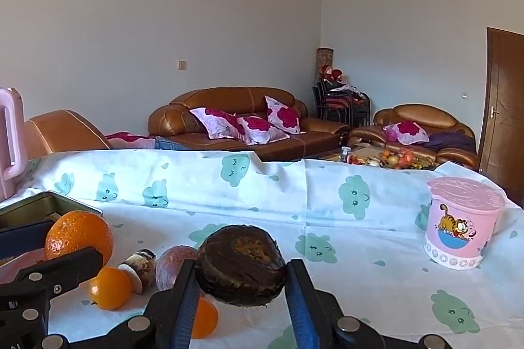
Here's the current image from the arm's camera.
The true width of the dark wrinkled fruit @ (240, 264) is 34 millimetres.
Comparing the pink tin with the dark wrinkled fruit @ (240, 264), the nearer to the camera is the dark wrinkled fruit.
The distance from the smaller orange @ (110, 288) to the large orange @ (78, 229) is 82 millimetres.
